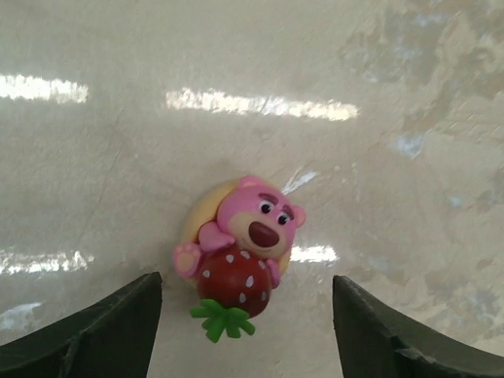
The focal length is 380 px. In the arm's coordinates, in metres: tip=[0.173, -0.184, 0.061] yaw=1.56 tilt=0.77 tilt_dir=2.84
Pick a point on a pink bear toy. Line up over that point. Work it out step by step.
Pink bear toy: at (258, 220)
Going straight down, the gripper lands at: (245, 286)
Error right in the picture ~ 0.009 m
Error up in the picture ~ 0.024 m
Picture right, in the arm's axes = (cos(yaw), sin(yaw)) = (cos(1.56), sin(1.56)) = (0.011, 1.000)
Picture up, in the arm's axes = (-sin(yaw), cos(yaw)) = (-1.000, 0.011)
Move = error right * picture right + error up * picture up = 0.009 * (0.011, 1.000) + 0.024 * (-1.000, 0.011) = (-0.024, 0.009) m
Target = tip + move = (0.173, -0.184) + (-0.024, 0.009) = (0.149, -0.175) m
Length of the move = sqrt((-0.024)**2 + 0.009**2) = 0.026 m
Already lined up (within 0.02 m)? 0.026 >= 0.02, so no
